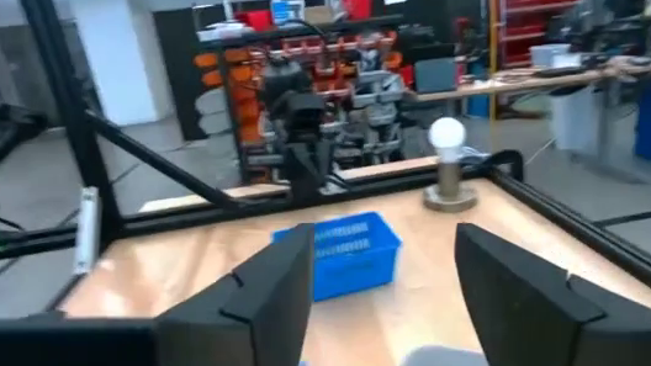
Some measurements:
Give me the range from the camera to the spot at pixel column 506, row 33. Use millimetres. 3681 millimetres
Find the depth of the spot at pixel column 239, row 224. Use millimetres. 738 millimetres
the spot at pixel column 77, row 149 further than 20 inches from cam yes
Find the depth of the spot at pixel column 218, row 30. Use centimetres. 232.7 centimetres
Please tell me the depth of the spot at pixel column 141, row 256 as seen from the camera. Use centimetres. 67.4 centimetres
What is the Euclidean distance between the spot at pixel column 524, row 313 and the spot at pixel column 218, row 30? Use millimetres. 2521 millimetres
